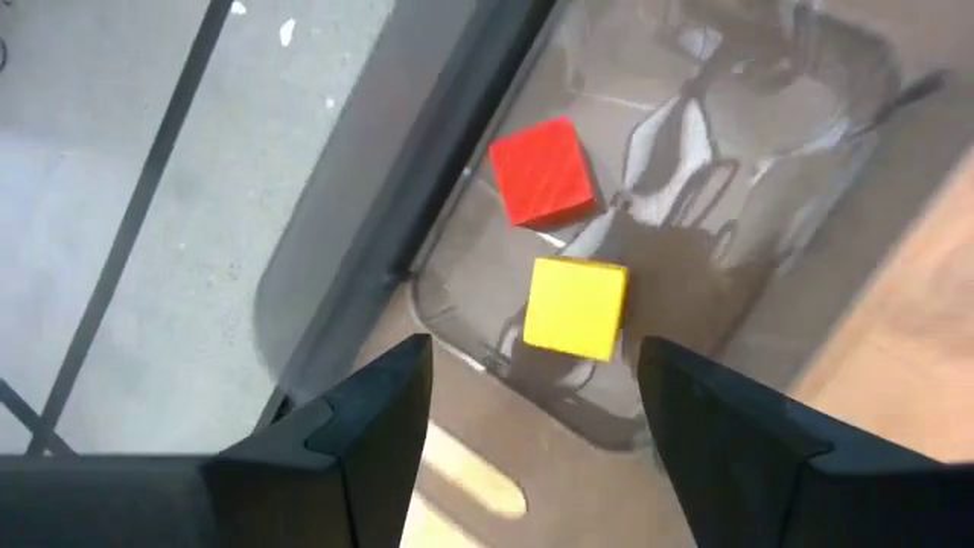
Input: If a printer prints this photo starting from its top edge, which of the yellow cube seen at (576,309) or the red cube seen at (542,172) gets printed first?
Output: The red cube.
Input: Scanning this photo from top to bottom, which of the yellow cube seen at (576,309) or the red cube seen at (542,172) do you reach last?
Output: The yellow cube.
